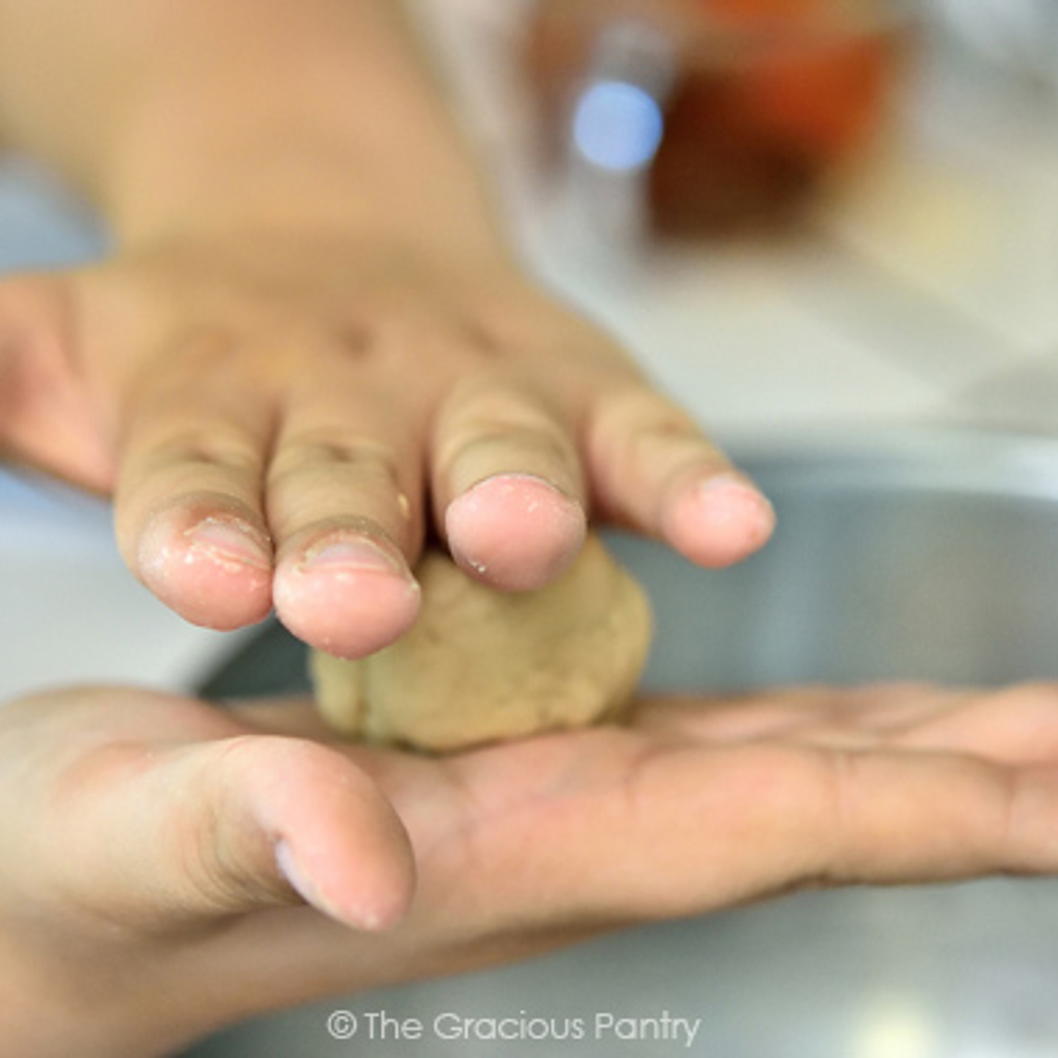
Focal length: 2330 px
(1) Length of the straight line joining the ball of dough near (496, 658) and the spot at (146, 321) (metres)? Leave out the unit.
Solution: 0.056
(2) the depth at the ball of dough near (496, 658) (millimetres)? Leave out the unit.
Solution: 222
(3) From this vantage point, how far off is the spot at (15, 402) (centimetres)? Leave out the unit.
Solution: 23.7
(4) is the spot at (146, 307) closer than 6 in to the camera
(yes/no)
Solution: No
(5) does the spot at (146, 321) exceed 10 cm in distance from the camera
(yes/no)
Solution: Yes
